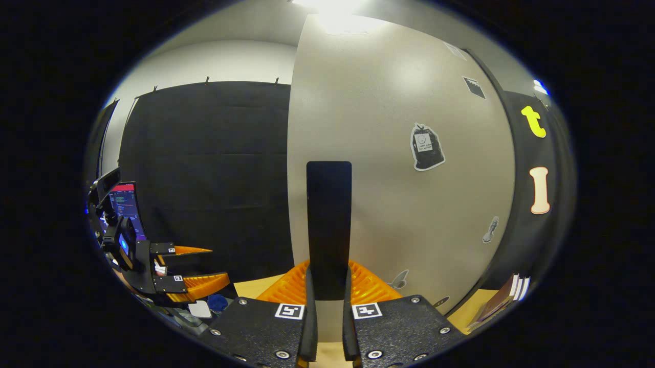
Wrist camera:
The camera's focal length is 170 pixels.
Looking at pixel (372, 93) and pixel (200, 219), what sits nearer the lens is pixel (372, 93).
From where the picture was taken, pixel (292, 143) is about 0.15 m away.
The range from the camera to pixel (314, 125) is 0.15 m.
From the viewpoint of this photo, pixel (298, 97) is 0.15 m away.
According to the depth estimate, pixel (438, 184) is 0.11 m from the camera.
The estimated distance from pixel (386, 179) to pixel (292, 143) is 0.10 m.
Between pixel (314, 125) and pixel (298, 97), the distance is 0.05 m.
